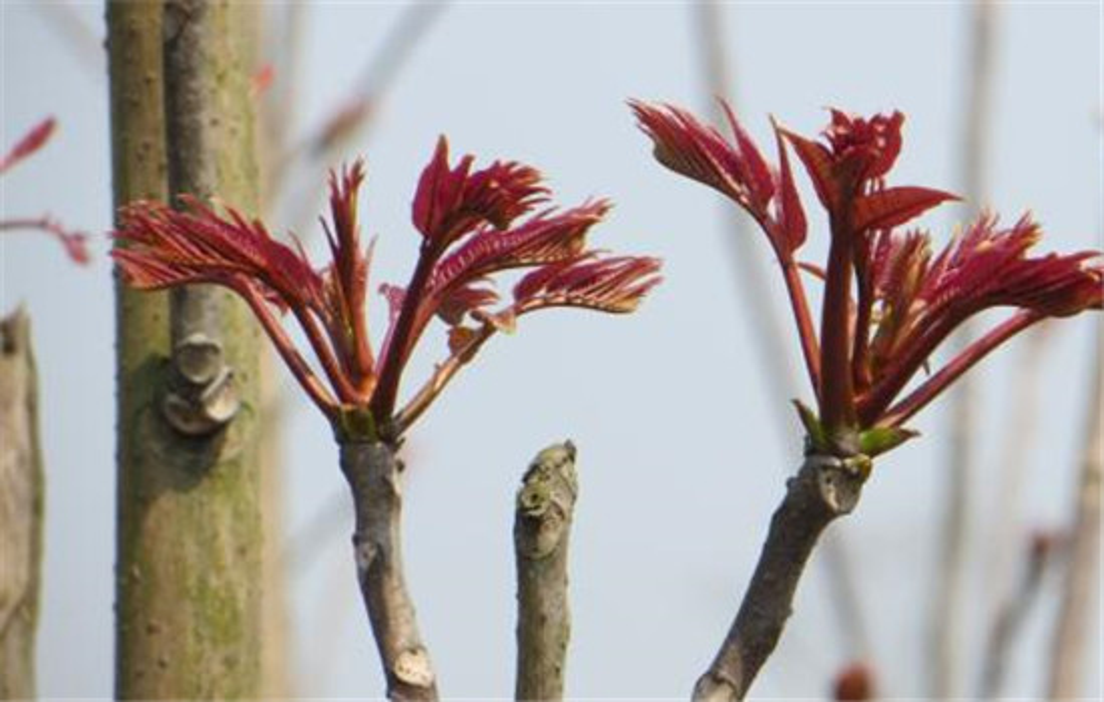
The estimated length of the young red leaf located at 589,285 is 40 millimeters.
Physically, the red toon sprout located at 434,289 is about 141 millimeters in length.
The distance from the young red leaf located at 589,285 to the red stem located at 838,331 is 97 millimeters.
Edge to edge, the young red leaf located at 589,285 spans 14 millimeters.
The true width of the red stem located at 838,331 is 7 millimeters.
